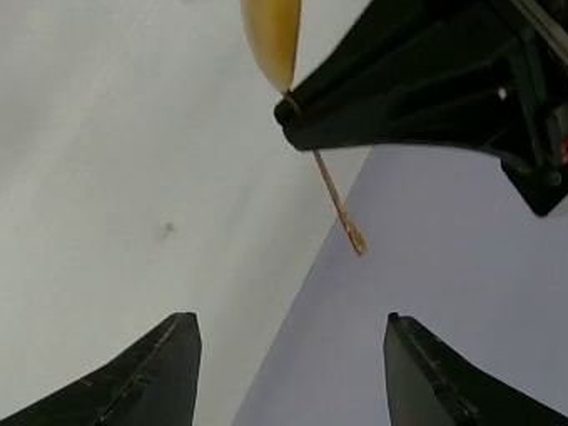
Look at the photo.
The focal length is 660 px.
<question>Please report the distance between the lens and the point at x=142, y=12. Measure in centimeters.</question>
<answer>41.0 cm</answer>
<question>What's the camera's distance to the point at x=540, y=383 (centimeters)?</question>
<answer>63.4 cm</answer>
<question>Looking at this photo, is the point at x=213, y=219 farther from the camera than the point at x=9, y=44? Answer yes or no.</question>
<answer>Yes</answer>
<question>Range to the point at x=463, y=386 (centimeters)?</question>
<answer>9.5 cm</answer>
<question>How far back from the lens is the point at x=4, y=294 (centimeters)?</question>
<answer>38.1 cm</answer>
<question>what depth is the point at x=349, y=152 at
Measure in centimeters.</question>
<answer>72.3 cm</answer>
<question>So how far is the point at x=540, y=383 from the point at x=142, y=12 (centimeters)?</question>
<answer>49.8 cm</answer>
